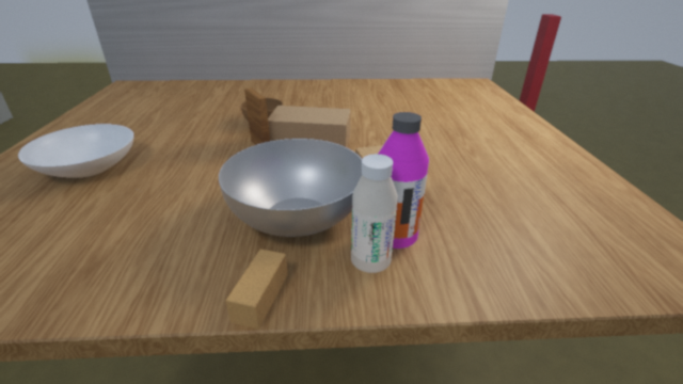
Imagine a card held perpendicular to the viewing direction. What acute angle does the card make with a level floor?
58°.

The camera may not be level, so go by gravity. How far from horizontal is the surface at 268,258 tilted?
0°.

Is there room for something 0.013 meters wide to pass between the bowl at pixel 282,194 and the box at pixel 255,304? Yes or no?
Yes.

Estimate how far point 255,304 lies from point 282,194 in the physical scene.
0.223 meters.

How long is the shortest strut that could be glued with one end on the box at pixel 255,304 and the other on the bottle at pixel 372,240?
0.074 meters.

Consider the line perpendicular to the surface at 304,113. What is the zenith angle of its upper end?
0°.

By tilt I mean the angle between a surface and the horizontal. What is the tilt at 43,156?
44°.

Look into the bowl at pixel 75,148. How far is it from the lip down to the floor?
0.042 meters.

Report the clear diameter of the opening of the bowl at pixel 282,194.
0.177 meters.

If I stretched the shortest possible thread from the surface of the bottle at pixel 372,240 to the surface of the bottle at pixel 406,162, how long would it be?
0.006 meters.

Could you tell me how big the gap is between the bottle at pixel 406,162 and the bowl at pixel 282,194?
0.013 meters.

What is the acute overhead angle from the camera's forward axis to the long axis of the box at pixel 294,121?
83°.

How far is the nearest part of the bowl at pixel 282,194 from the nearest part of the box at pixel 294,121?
0.103 meters.

